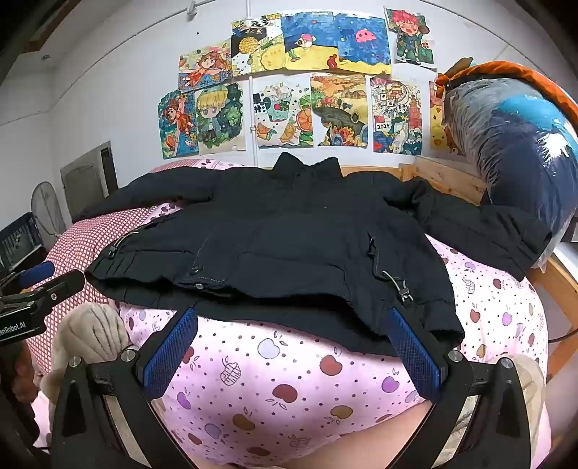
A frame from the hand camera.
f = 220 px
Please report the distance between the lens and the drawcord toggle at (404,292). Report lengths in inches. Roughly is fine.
~8 inches.
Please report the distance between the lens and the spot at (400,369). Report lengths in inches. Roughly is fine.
~7 inches.
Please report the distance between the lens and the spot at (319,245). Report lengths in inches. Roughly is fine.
~8 inches.
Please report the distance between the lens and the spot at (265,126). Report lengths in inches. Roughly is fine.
~36 inches.
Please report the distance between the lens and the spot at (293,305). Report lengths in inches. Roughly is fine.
~7 inches.
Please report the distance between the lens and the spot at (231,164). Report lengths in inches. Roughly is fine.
~30 inches.
